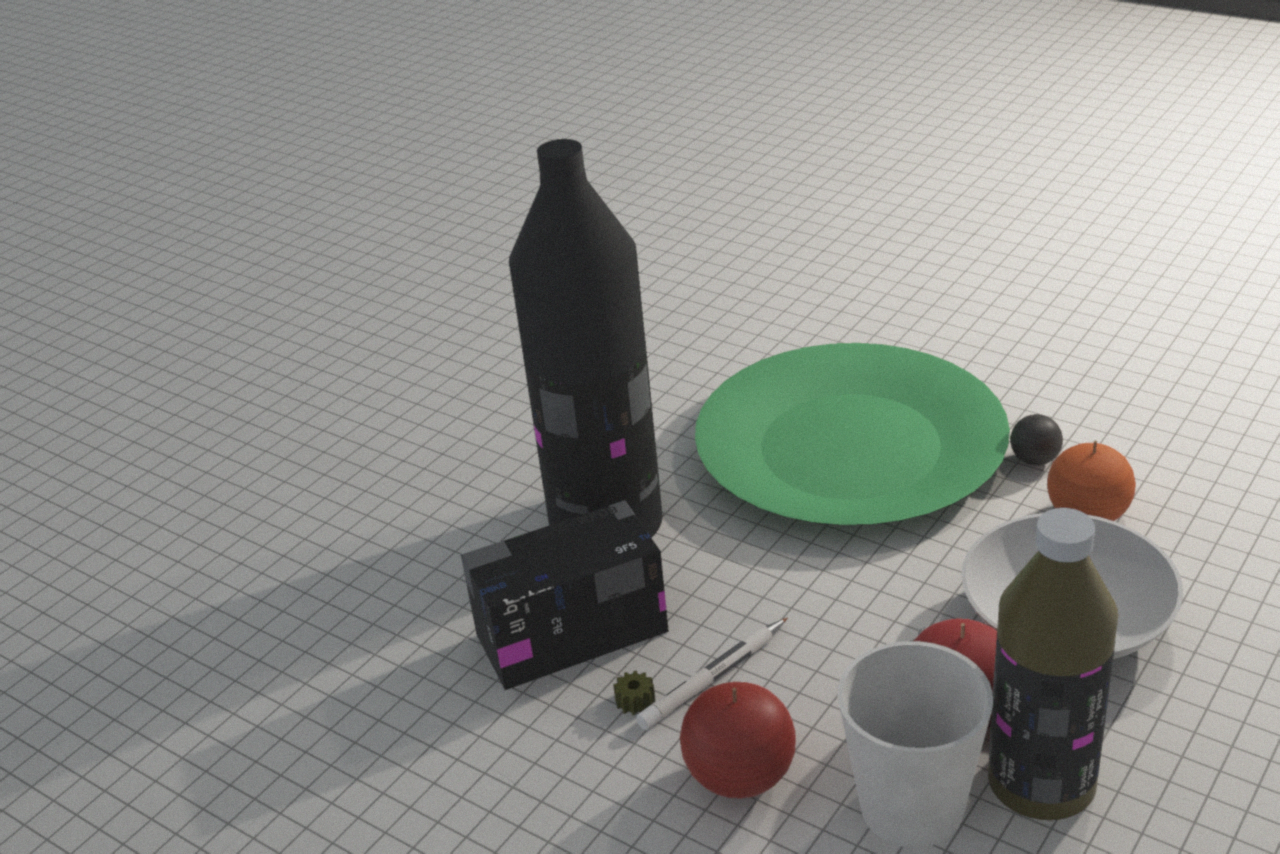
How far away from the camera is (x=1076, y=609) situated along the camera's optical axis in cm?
83.3

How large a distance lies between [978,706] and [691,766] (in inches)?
6.88

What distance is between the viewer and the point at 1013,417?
124.9 centimetres

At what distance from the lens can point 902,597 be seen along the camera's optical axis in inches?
42.74

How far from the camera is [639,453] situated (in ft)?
3.654

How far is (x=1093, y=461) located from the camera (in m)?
1.102

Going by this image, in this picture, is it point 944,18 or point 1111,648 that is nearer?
point 1111,648

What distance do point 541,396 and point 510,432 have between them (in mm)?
215

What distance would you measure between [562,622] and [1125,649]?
1.194 feet

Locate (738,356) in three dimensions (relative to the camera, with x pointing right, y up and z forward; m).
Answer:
(0.087, 0.062, 1.358)

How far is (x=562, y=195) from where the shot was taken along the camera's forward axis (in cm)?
100.9

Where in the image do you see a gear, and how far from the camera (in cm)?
[634,692], 101.1 cm

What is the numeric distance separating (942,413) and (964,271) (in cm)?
24.5

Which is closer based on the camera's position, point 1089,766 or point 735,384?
point 1089,766

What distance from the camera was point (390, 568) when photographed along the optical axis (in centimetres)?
116.0

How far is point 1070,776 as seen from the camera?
0.895 metres

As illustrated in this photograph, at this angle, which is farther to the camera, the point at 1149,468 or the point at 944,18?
the point at 944,18

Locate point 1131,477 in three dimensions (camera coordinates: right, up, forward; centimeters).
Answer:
(35.3, -3.6, 110.6)

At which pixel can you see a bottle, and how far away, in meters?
(584, 346), 1.044 meters
